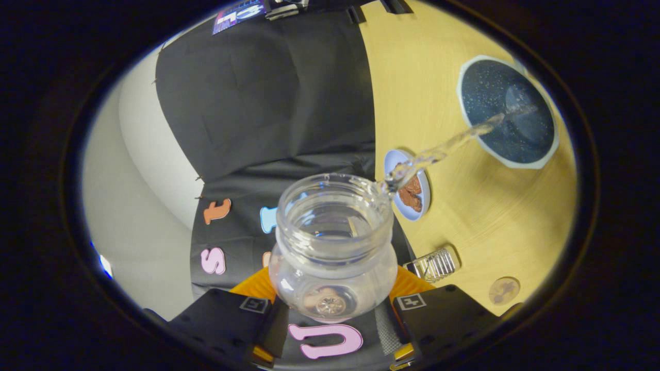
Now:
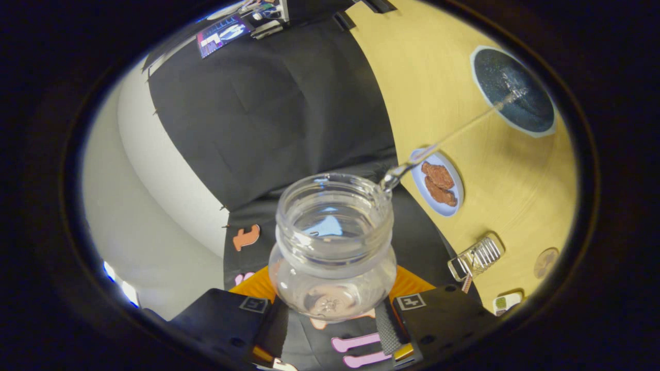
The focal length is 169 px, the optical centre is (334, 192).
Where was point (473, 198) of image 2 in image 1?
[438, 208]
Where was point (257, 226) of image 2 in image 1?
[228, 200]
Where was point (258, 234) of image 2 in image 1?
[229, 209]
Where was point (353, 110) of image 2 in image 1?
[344, 100]
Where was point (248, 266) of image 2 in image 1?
[214, 240]
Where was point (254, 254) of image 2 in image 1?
[221, 228]
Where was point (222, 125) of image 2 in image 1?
[213, 98]
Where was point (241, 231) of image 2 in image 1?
[213, 203]
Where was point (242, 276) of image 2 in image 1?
[208, 251]
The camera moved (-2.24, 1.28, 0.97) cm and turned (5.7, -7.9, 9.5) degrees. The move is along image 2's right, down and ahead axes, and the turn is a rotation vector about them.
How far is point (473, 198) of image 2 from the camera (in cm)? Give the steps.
Match in image 1: (438, 208)
Lens distortion: too large to triangulate
Depth by eye ≈ 26.8 cm
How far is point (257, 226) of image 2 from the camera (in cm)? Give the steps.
Match in image 1: (228, 200)
Lens distortion: too large to triangulate
Depth by eye ≈ 111.4 cm
